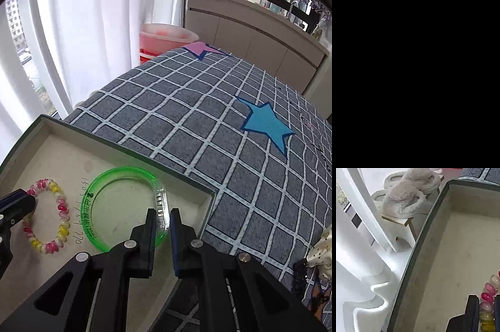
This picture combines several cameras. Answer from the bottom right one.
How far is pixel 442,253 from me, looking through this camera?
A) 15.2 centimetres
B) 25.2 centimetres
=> A
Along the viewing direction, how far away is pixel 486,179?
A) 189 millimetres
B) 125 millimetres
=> A
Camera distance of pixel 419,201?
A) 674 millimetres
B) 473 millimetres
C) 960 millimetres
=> A
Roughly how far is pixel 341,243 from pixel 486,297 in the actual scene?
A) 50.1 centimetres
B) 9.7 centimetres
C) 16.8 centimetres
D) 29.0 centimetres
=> A
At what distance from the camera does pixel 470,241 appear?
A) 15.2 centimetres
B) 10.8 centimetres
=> A
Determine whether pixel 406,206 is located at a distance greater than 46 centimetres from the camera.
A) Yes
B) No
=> A
